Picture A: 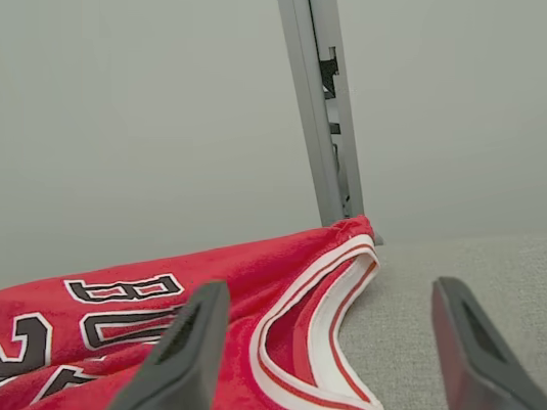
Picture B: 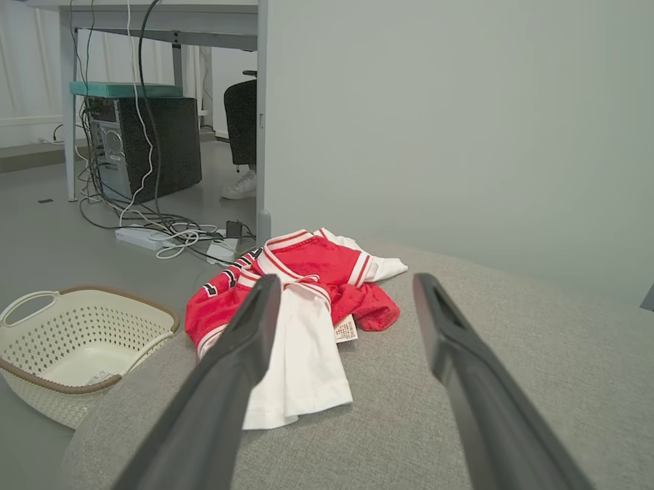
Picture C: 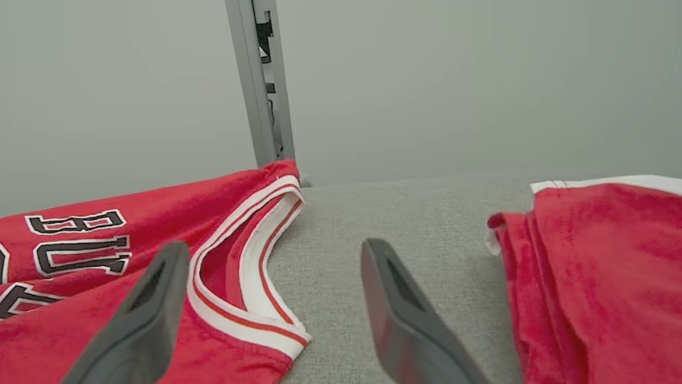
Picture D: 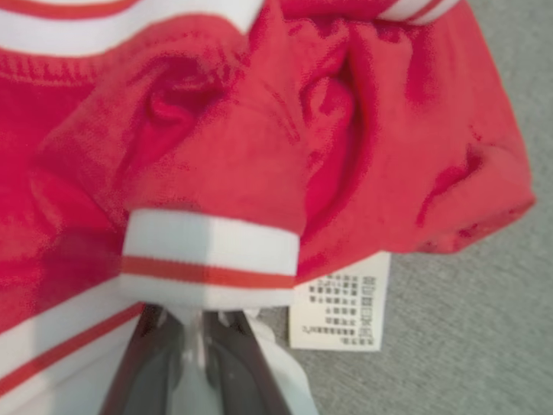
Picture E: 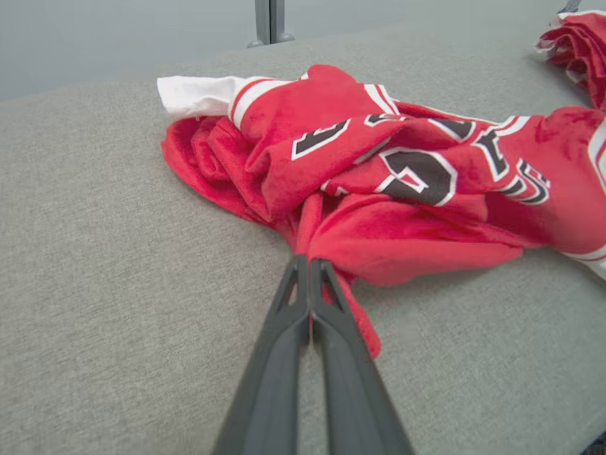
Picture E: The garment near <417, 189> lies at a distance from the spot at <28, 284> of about nine inches.
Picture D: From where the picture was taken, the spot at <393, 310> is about five inches away.
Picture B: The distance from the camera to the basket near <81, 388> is twenty inches.
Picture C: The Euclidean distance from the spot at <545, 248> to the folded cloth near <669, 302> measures two inches.
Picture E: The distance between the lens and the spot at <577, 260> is nine inches.
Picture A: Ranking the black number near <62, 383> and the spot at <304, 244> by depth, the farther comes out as the spot at <304, 244>.
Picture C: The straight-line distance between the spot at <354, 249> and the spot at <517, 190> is seven inches.
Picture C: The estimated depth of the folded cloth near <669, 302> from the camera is eight inches.
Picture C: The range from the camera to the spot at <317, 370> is eight inches.
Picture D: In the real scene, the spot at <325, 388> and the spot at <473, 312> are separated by two inches, point to point.
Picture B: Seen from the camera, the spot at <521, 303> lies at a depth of sixteen inches.
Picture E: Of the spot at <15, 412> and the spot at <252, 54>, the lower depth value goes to the spot at <15, 412>.
